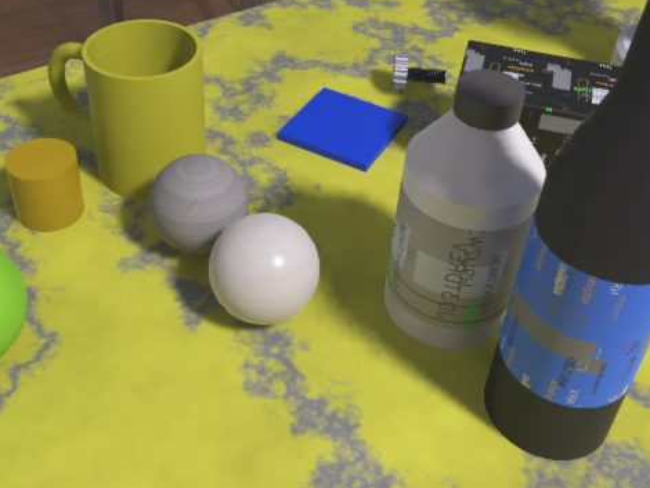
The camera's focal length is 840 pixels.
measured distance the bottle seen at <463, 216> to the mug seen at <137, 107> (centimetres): 19.6
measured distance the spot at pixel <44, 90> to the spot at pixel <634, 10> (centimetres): 50.2
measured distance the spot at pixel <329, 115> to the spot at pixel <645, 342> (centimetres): 29.0
